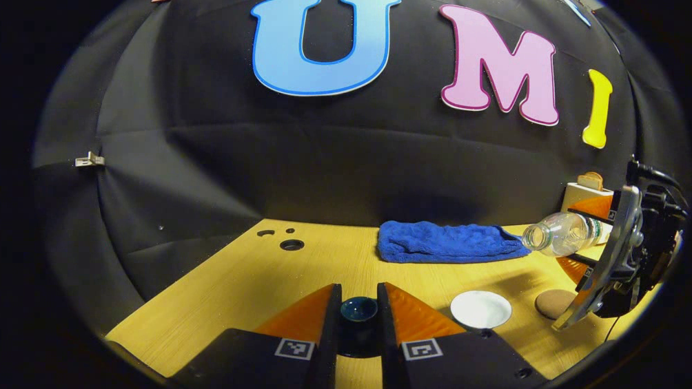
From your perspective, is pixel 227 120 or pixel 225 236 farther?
pixel 225 236

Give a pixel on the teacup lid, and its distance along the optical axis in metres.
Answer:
(359, 310), 0.122 metres

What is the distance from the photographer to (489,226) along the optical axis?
1.555ft

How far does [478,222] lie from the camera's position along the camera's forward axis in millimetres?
513

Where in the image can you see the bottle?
(561, 233)

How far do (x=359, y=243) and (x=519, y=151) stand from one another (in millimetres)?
467

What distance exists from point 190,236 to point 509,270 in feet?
2.756

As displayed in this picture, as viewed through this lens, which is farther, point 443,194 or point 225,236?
point 225,236

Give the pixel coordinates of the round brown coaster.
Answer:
(554, 303)

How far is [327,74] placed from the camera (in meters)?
0.370

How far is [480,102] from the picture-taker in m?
0.369

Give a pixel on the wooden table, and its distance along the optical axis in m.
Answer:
(244,284), 0.319 m

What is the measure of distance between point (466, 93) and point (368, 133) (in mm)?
236

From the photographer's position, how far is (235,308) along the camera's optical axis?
25.6 centimetres

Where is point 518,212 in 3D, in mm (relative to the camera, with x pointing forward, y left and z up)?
(480, -484, -64)

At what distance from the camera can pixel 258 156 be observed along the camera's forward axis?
1.572 feet

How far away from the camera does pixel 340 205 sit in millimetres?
552

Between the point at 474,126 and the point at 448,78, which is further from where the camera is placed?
the point at 474,126

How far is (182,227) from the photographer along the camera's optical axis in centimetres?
53.1

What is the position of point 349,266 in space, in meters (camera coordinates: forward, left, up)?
(0.405, -0.005, -0.157)

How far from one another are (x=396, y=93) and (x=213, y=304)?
53.7 centimetres
